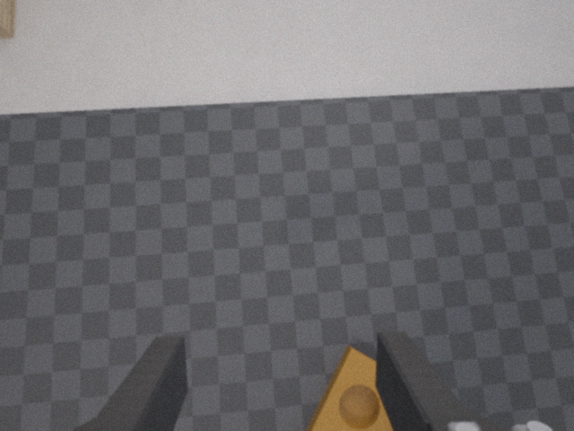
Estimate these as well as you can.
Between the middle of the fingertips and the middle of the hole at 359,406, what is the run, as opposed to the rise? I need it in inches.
2.8 inches

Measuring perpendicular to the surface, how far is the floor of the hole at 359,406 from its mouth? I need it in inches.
0.4 inches

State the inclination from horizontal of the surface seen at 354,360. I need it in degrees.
0°

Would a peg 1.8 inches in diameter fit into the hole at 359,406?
no

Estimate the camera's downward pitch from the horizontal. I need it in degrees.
79°

